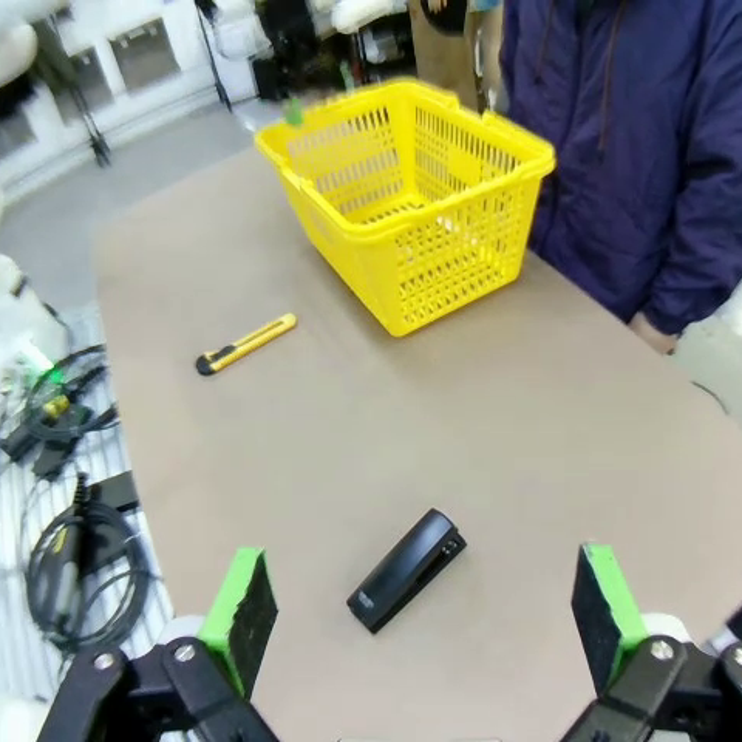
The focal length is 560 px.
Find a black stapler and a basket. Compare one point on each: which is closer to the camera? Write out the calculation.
Black stapler: pixel (432, 544), depth ≈ 45.5 cm
Basket: pixel (413, 189), depth ≈ 86.2 cm
Compare the depths: 45.5 < 86.2
Answer: black stapler
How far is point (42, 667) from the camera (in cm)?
57.8
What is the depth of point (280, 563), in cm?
51.0
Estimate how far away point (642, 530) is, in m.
0.485
